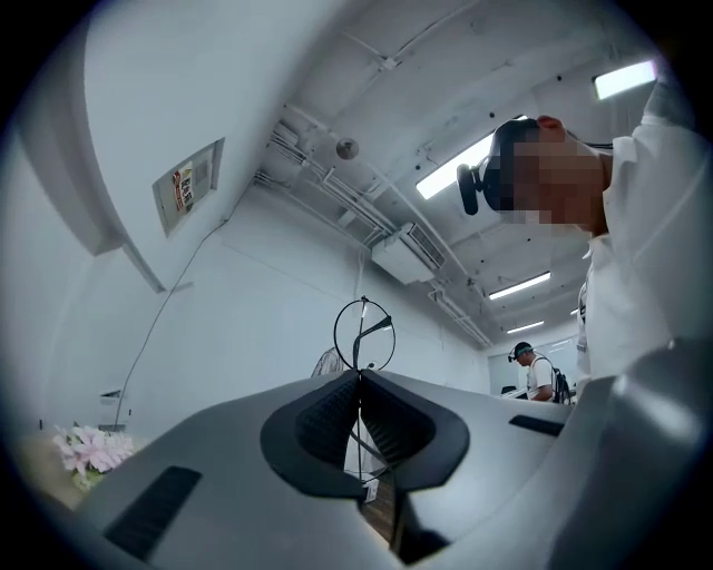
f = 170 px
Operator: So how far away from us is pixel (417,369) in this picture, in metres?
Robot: Approx. 2.52 m.
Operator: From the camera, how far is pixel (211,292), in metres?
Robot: Approx. 1.18 m.
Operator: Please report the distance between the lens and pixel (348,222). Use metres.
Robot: Approx. 2.34 m.
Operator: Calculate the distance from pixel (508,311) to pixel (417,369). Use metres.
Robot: Approx. 4.45 m.
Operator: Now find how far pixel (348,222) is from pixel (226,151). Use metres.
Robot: Approx. 1.73 m.
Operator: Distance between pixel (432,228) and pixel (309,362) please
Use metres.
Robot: Approx. 2.12 m.
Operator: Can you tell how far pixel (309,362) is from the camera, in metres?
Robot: Approx. 1.54 m.
